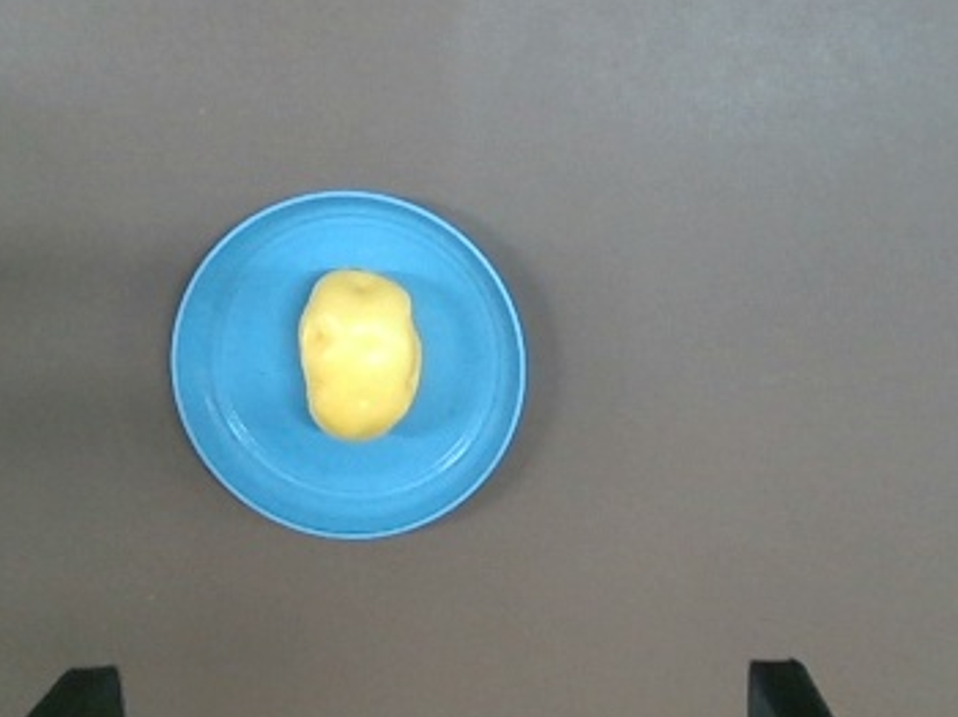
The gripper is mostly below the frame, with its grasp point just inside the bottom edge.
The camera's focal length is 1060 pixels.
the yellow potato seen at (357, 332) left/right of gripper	left
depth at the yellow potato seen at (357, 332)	55.3 cm
